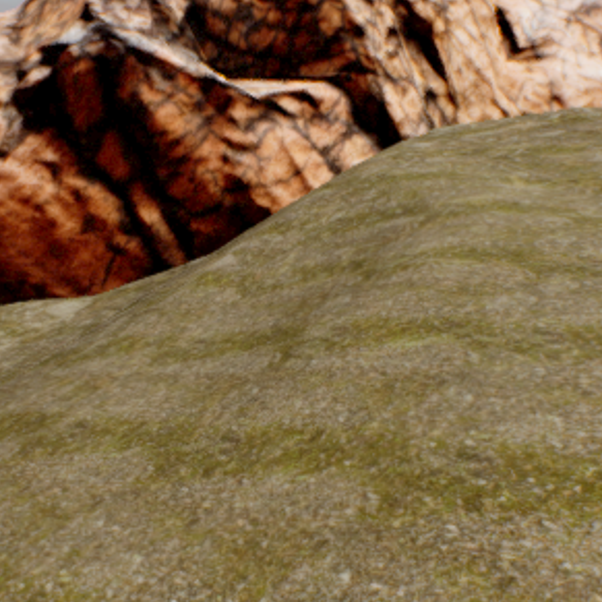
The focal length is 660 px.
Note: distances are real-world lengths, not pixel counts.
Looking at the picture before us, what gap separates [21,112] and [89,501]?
19.7 metres

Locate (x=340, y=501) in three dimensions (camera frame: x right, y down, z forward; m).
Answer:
(0.34, 1.88, 6.12)

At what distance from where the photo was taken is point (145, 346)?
12.9 metres

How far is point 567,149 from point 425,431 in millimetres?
15158

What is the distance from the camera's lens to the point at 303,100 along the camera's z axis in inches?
949

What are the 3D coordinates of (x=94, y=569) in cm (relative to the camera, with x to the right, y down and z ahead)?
(-197, 255, 592)

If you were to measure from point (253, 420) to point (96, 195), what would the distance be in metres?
17.0

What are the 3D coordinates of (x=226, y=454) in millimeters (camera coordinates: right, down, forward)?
(-914, 1831, 7709)

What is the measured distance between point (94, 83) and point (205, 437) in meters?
18.2

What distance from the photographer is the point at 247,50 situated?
25.9m

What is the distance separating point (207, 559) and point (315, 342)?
5.04 metres

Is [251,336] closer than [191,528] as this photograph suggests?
No

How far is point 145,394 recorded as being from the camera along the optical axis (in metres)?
10.4

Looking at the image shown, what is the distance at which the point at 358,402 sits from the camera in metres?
8.03

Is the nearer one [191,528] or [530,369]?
[191,528]

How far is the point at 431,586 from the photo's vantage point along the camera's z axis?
15.5ft

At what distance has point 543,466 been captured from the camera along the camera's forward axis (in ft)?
19.7

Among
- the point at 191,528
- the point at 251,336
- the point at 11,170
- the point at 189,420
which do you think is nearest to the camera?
the point at 191,528

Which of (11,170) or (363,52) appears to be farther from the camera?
(363,52)

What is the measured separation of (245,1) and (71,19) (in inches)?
259

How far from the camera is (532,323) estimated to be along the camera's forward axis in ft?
30.3

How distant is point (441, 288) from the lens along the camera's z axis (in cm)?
1101

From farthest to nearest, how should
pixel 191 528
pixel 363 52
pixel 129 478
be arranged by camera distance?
pixel 363 52
pixel 129 478
pixel 191 528
